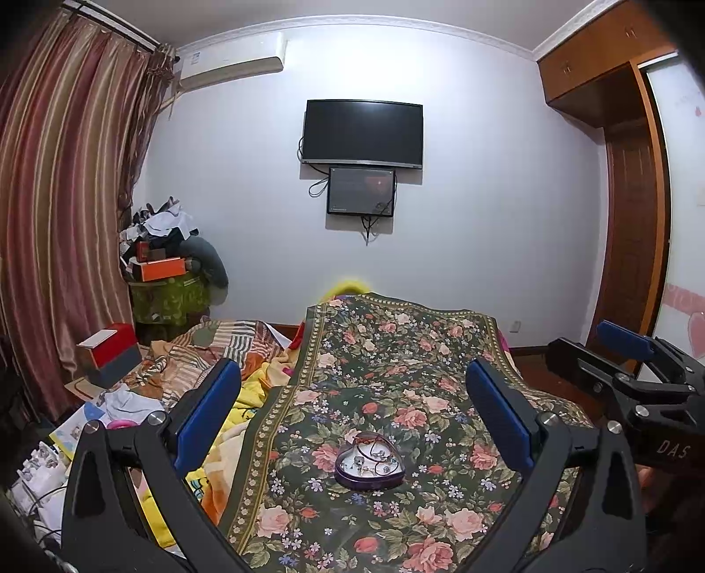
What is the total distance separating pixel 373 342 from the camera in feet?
2.88

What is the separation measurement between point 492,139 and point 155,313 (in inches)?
97.25

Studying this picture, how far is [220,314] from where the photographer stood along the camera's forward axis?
181.2 centimetres

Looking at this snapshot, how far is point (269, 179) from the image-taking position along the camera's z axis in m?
1.60

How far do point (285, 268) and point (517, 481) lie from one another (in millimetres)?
1663

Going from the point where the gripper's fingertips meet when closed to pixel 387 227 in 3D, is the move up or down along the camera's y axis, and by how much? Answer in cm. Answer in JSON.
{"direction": "up", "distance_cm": 38.8}

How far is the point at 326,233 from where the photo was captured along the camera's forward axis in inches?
65.87

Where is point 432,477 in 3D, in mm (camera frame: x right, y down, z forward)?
(121, 298, 328)

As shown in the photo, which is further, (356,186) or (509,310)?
(509,310)

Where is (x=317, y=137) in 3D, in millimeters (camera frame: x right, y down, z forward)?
(-222, -894, 1473)

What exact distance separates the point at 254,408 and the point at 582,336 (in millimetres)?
2637

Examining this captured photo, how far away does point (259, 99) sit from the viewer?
1474 millimetres

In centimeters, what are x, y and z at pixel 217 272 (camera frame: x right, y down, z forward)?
(-89.8, -7.5, 161.9)

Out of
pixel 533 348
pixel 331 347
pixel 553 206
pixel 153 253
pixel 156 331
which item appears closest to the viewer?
pixel 331 347

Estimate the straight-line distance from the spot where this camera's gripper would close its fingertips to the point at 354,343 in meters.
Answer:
0.73

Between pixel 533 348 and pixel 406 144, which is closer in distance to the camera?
pixel 406 144

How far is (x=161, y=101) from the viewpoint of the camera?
1.38 m

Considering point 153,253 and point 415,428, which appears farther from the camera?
point 153,253

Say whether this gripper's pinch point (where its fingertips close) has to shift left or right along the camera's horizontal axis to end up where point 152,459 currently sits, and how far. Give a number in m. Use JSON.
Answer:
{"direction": "left", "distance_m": 0.056}

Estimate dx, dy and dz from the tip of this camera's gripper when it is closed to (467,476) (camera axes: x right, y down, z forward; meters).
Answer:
(0.180, 0.270, 0.191)

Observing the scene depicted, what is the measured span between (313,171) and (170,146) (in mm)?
1205

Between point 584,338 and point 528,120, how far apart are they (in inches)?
75.74

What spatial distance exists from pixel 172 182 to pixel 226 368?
83.69 inches

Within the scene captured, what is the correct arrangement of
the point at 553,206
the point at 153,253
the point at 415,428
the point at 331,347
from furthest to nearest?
the point at 553,206, the point at 153,253, the point at 331,347, the point at 415,428

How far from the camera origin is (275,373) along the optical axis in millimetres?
713

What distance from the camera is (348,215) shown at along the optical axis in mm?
1609

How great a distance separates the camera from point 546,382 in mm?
1482
